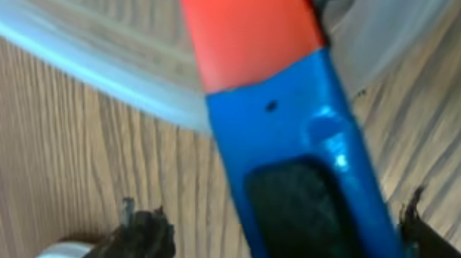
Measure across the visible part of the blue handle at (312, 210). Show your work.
Actual size ~ 1.9 cm
Edges: (246, 236), (377, 186)
Apparent size = sqrt((377 - 246)**2 + (236 - 186)**2) = 140 px
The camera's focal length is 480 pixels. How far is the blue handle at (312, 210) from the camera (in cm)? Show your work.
Distance = focal length * actual size / apparent size = 480 * 1.9 / 140 = 6.5 cm
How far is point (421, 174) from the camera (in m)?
0.155
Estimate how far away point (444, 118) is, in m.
0.143
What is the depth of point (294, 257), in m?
0.064
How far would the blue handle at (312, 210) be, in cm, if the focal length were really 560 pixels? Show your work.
Distance = focal length * actual size / apparent size = 560 * 1.9 / 140 = 7.6 cm
